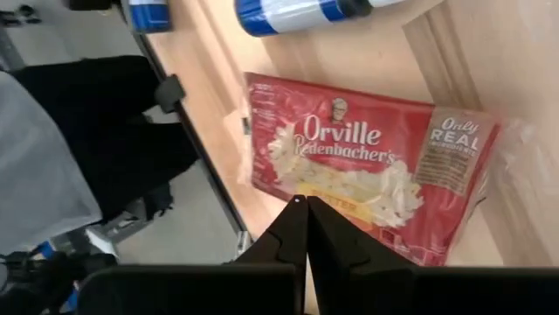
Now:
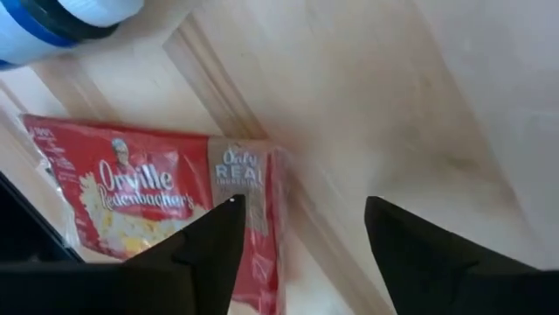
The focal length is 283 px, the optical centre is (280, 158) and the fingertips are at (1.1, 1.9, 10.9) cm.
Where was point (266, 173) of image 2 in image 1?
[487, 141]
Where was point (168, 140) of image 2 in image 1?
[392, 104]
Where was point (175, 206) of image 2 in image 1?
[370, 160]
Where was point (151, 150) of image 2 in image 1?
[370, 111]
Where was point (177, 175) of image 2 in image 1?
[387, 134]
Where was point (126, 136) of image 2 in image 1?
[349, 98]
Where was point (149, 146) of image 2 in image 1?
[370, 107]
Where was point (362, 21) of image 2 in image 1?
out of view
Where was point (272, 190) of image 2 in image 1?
[488, 157]
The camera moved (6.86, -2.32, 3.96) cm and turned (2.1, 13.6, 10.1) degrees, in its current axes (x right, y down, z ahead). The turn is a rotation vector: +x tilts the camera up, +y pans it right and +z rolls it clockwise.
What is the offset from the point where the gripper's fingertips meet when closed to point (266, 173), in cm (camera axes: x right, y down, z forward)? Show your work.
Same point in image 1: (487, 141)
Lens distortion: small
Without the rotation = (487, 141) rotated by (-2.1, -13.6, -10.1) degrees = (393, 127)
Parallax in x = 393 − 266 = 127 px
Pixels from centre = 393 − 280 = 113 px
Depth = (focal length × move right − pixels from centre × move ahead) / parallax = (283 × 6.86 − 113 × 3.96) / 127 = (1941.38 − 447.48) / 127 = 1493.9 / 127 = 11.8 cm
Right of the camera = (x − centre x) × depth / focal length = (266 − 280) × 11.8 / 283 = -0.6 cm
Down from the camera = (y − centre y) × depth / focal length = (173 − 158) × 11.8 / 283 = 0.6 cm
From the fingertips = (right, down, depth) − fingertips = (-0.6, 0.6, 11.8) − (1.1, 1.9, 10.9) = (-1.7, -1.3, 0.9) cm
Between the fingers? maybe
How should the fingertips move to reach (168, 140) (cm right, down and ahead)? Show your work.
Same point in image 1: (392, 104)
Lens distortion: small
Without the rotation = (392, 104) rotated by (-2.1, -13.6, -10.1) degrees = (310, 106)
Parallax in x = 310 − 168 = 142 px
Pixels from centre = 310 − 280 = 30 px
Depth = (focal length × move right − pixels from centre × move ahead) / parallax = (283 × 6.86 − 30 × 3.96) / 142 = (1941.38 − 118.8) / 142 = 1822.58 / 142 = 12.8 cm
Right of the camera = (x − centre x) × depth / focal length = (168 − 280) × 12.8 / 283 = -5.1 cm
Down from the camera = (y − centre y) × depth / focal length = (140 − 158) × 12.8 / 283 = -0.8 cm
From the fingertips = (right, down, depth) − fingertips = (-5.1, -0.8, 12.8) − (1.1, 1.9, 10.9) = (-6.2, -2.7, 1.9) cm
Between the fingers? no
